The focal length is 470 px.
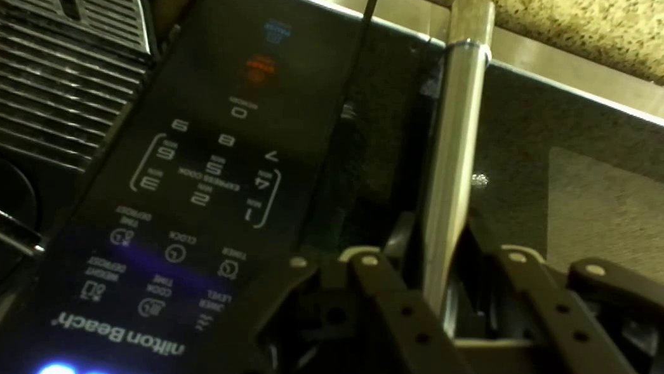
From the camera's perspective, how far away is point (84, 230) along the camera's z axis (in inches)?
6.22

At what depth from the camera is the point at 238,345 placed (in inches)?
3.67

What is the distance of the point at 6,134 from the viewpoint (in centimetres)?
25.0

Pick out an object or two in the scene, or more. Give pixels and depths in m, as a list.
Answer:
- control panel [229, 176]: 0.177 m

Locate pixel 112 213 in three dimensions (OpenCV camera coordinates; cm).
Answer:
(-7.5, 0.9, 16.2)

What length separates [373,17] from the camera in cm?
23.2

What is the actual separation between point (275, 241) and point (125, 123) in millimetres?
73

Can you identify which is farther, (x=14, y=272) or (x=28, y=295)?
(x=14, y=272)

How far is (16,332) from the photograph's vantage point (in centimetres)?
14.1

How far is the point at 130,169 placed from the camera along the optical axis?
17.1 cm

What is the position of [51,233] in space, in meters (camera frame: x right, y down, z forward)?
(-0.092, 0.015, 0.157)

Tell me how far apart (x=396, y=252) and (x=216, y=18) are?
0.141 meters

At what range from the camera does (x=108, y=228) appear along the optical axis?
160 millimetres

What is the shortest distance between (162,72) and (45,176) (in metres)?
0.101

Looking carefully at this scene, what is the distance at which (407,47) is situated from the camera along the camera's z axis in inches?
8.89

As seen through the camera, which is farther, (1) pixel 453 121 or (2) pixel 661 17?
(2) pixel 661 17

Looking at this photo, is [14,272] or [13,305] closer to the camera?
[13,305]

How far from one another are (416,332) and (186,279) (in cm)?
9.3
